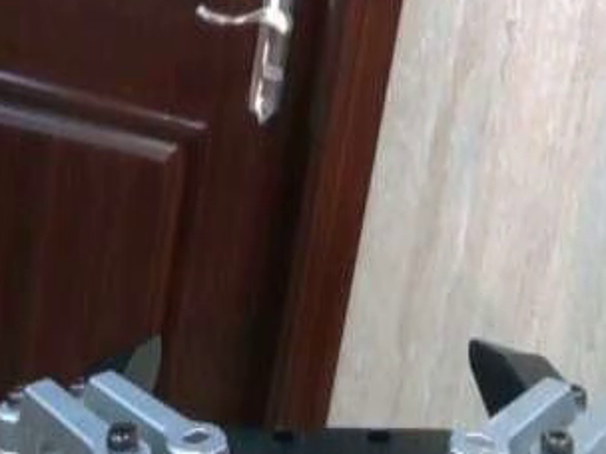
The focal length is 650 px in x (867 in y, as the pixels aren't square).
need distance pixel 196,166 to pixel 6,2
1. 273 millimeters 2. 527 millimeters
1
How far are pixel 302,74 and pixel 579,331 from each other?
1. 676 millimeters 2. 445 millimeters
2
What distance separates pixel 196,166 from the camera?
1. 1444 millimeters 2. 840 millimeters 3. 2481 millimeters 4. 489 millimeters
2
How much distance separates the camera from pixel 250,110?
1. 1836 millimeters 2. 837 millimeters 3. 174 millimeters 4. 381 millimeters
2
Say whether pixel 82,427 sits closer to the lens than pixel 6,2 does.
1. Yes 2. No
1
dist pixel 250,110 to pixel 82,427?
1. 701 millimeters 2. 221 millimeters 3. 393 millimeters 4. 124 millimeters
1
